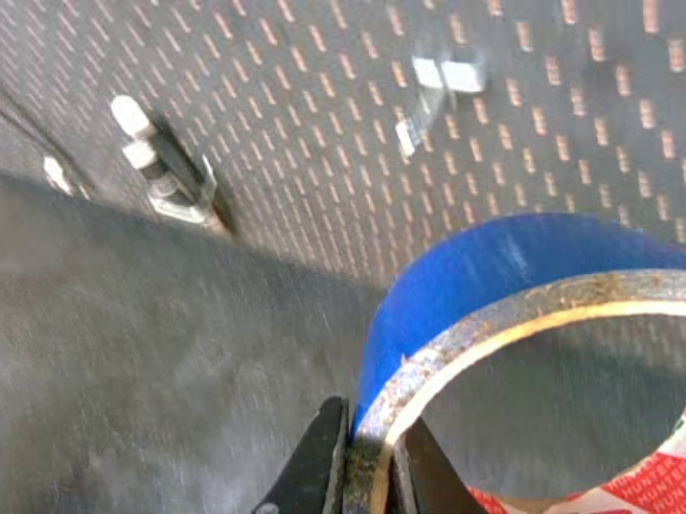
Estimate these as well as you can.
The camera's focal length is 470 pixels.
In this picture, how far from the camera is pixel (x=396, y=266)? 35.4 centimetres.
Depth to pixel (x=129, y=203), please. 48.0 centimetres.
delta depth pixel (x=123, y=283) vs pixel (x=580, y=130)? 27.6 centimetres.
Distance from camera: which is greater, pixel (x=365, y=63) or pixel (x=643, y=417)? Pixel (x=643, y=417).
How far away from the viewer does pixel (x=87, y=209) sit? 52.1 centimetres.
